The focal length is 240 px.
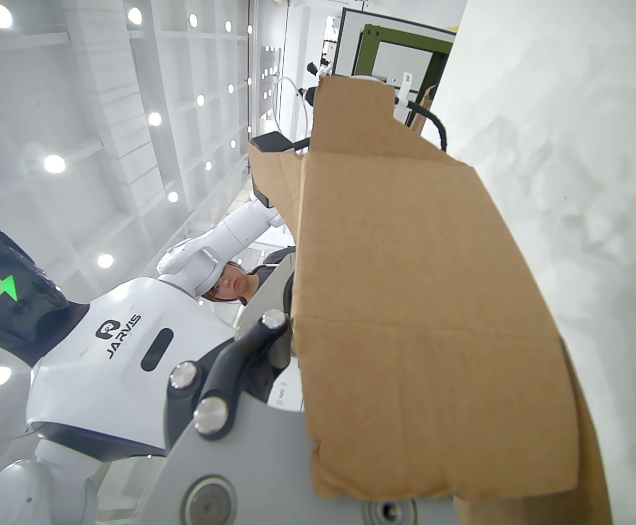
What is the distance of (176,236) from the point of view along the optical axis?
208.48 inches

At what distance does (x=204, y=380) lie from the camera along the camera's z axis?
0.070m

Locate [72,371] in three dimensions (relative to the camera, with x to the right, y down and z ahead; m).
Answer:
(-0.336, 0.171, 0.303)

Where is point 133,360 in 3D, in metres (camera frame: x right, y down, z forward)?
(-0.263, 0.164, 0.334)

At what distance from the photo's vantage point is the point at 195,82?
4.888m

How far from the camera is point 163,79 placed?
4.155 meters

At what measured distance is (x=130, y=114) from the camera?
12.732ft

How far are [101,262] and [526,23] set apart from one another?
5.439 metres

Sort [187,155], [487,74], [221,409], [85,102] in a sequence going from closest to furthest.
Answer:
1. [221,409]
2. [487,74]
3. [85,102]
4. [187,155]

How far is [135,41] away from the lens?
11.937 feet

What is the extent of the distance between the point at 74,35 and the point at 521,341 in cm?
531.5

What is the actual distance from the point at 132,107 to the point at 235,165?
3.135 meters

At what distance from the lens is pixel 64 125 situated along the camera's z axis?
3.146 m

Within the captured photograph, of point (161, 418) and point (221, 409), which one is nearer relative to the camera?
point (221, 409)

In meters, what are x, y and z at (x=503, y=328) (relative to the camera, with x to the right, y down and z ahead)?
(0.054, 0.022, 0.063)

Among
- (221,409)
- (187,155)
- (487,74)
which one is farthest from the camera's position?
(187,155)

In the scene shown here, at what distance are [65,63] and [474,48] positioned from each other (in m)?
5.040

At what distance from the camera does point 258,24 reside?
5779 millimetres

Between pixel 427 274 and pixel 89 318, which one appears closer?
pixel 427 274

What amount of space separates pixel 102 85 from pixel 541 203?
5.253 meters

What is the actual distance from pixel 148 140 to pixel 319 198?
563.5cm

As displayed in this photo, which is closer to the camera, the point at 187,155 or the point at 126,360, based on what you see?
the point at 126,360

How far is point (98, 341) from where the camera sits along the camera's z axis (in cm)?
32.9
